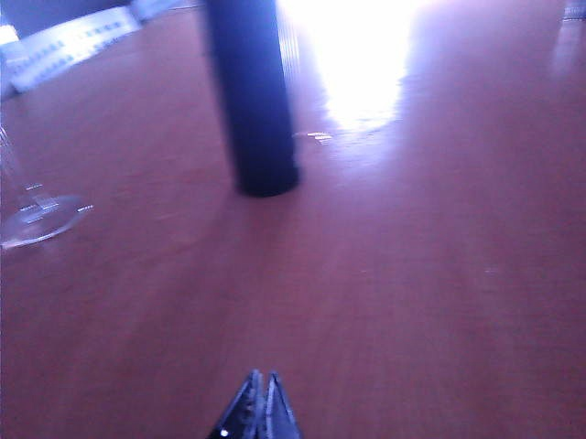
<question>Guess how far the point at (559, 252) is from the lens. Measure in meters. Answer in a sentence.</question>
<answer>The distance between the lens and the point at (559, 252) is 0.274 meters.</answer>
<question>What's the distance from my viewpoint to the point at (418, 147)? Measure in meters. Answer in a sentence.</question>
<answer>From the lens, the point at (418, 147) is about 0.416 meters away.</answer>
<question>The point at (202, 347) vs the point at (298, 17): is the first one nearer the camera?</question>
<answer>yes</answer>
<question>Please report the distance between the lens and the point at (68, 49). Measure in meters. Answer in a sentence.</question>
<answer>Seen from the camera, the point at (68, 49) lies at a depth of 1.014 meters.</answer>
